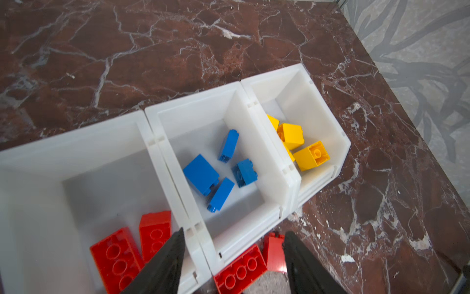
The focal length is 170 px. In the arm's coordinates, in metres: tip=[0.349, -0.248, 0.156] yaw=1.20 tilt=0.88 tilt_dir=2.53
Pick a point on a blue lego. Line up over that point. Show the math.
Blue lego: at (201, 174)
Where the gripper would land: (212, 232)
Offset right in the picture ~ -0.010 m
Offset up in the picture ~ 0.061 m
Picture right, in the arm's axes = (cos(yaw), sin(yaw)) = (cos(1.20), sin(1.20)) = (0.362, 0.932)
Picture up, in the arm's axes = (-sin(yaw), cos(yaw)) = (-0.932, 0.362)
Move = offset right * picture right + offset up * picture up = -0.010 * (0.362, 0.932) + 0.061 * (-0.932, 0.362) = (-0.060, 0.013) m
Goal = tip + move = (0.349, -0.248) + (-0.060, 0.013) = (0.289, -0.235) m
Length of the move = sqrt((-0.060)**2 + 0.013**2) = 0.061 m
Lined up before moving (within 0.02 m)? 0.061 >= 0.02, so no
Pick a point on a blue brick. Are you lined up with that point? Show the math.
Blue brick: at (224, 190)
Where the gripper would land: (212, 232)
Offset right in the picture ~ 0.021 m
Offset up in the picture ~ 0.043 m
Picture right, in the arm's axes = (cos(yaw), sin(yaw)) = (cos(1.20), sin(1.20)) = (0.362, 0.932)
Picture up, in the arm's axes = (-sin(yaw), cos(yaw)) = (-0.932, 0.362)
Move = offset right * picture right + offset up * picture up = 0.021 * (0.362, 0.932) + 0.043 * (-0.932, 0.362) = (-0.032, 0.035) m
Goal = tip + move = (0.349, -0.248) + (-0.032, 0.035) = (0.317, -0.213) m
Length of the move = sqrt((-0.032)**2 + 0.035**2) = 0.047 m
Lined up (within 0.02 m)? 0.047 >= 0.02, so no
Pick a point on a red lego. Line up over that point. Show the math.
Red lego: at (115, 252)
Where the gripper would land: (212, 232)
Offset right in the picture ~ -0.092 m
Offset up in the picture ~ -0.019 m
Picture right, in the arm's axes = (cos(yaw), sin(yaw)) = (cos(1.20), sin(1.20)) = (0.362, 0.932)
Picture up, in the arm's axes = (-sin(yaw), cos(yaw)) = (-0.932, 0.362)
Move = offset right * picture right + offset up * picture up = -0.092 * (0.362, 0.932) + (-0.019) * (-0.932, 0.362) = (-0.016, -0.093) m
Goal = tip + move = (0.349, -0.248) + (-0.016, -0.093) = (0.333, -0.341) m
Length of the move = sqrt((-0.016)**2 + (-0.093)**2) = 0.094 m
Lined up before moving (within 0.02 m)? 0.094 >= 0.02, so no
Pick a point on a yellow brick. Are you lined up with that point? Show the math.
Yellow brick: at (312, 156)
Where the gripper would land: (212, 232)
Offset right in the picture ~ 0.159 m
Offset up in the picture ~ 0.094 m
Picture right, in the arm's axes = (cos(yaw), sin(yaw)) = (cos(1.20), sin(1.20)) = (0.362, 0.932)
Picture up, in the arm's axes = (-sin(yaw), cos(yaw)) = (-0.932, 0.362)
Move = offset right * picture right + offset up * picture up = 0.159 * (0.362, 0.932) + 0.094 * (-0.932, 0.362) = (-0.030, 0.182) m
Goal = tip + move = (0.349, -0.248) + (-0.030, 0.182) = (0.319, -0.066) m
Length of the move = sqrt((-0.030)**2 + 0.182**2) = 0.184 m
Lined up (within 0.02 m)? 0.184 >= 0.02, so no
